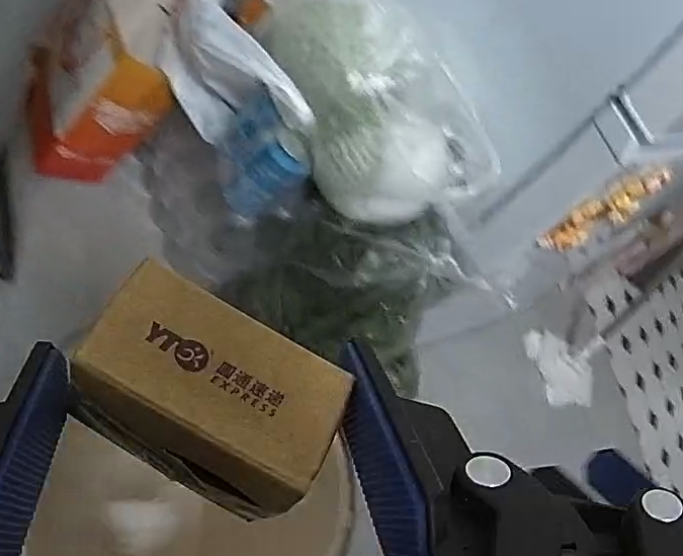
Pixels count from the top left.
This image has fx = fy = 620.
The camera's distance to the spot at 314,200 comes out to 70.8cm.
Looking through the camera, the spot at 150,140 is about 89.1cm away.
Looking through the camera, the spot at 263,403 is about 10.6cm away.
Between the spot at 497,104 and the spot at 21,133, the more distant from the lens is the spot at 21,133.
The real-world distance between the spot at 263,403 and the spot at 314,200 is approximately 61.2cm.
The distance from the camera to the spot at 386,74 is 62.5cm.
